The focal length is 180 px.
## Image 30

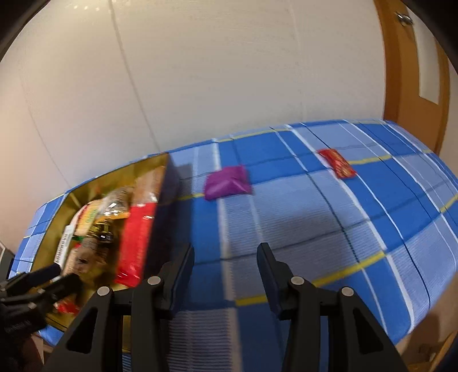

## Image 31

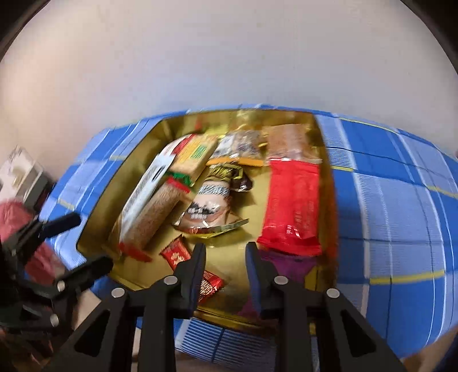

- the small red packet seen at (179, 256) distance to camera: 16.5 centimeters
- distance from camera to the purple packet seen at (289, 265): 13.6 centimeters
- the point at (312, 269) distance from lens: 13.0 centimeters
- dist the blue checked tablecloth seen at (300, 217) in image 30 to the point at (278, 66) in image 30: 35.2 centimeters
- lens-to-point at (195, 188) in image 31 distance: 24.5 centimeters
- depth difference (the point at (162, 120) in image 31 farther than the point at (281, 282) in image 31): 22.4 centimeters
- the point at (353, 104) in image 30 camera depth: 36.5 centimeters
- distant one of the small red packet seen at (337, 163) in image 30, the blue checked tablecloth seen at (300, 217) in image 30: the small red packet
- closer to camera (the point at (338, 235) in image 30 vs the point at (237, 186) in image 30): the point at (338, 235) in image 30
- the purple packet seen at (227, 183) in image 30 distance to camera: 21.9 centimeters
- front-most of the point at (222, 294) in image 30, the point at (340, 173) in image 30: the point at (222, 294) in image 30
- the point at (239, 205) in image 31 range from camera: 21.1 centimeters
